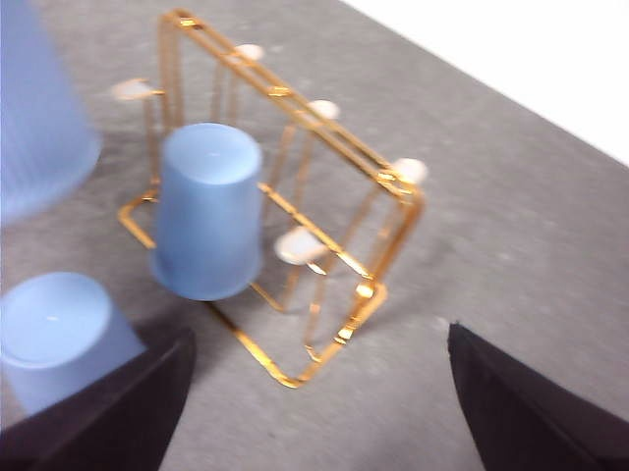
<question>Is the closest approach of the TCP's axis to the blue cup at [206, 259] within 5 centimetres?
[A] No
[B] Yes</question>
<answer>A</answer>
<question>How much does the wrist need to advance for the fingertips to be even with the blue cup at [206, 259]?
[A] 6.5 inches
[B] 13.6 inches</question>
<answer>A</answer>
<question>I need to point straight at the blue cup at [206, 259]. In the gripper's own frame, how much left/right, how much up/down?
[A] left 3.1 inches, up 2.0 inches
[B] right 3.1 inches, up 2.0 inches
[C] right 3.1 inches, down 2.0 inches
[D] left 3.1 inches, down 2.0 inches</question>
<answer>D</answer>
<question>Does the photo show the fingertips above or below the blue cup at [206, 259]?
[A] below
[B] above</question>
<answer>A</answer>
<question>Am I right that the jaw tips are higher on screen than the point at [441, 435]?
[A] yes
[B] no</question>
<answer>A</answer>
